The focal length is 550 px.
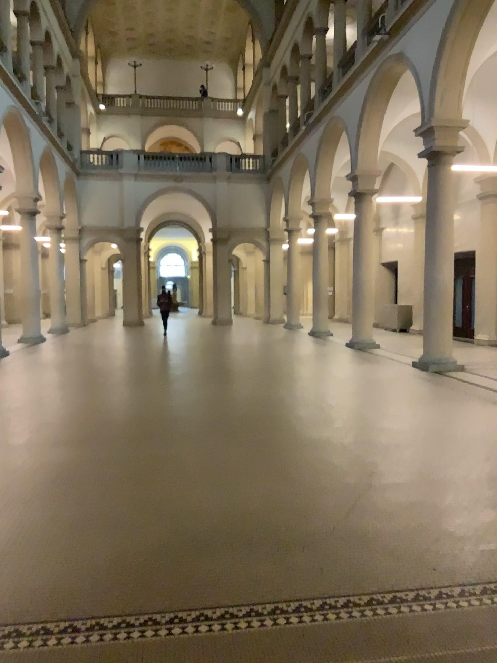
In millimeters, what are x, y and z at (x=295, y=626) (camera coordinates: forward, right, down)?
(2557, 220, 1395)

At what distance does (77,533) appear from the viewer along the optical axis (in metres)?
3.51

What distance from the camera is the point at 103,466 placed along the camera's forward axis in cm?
476

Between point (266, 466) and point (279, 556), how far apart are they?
154cm

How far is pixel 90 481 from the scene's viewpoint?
14.4 feet

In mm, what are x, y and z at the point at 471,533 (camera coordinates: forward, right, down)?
(3498, 1412, 1320)

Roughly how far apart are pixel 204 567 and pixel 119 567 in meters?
0.48

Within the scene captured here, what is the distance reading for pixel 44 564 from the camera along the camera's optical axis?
3.13 m

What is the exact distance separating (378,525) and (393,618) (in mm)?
1014

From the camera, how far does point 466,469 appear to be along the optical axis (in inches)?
182

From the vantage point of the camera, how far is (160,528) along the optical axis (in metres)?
3.59

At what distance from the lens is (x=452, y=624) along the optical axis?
8.43 ft

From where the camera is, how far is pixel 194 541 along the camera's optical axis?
3.41 metres

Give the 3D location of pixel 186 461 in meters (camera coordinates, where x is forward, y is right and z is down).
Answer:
(4.88, -0.54, 1.20)

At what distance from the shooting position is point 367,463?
15.7ft
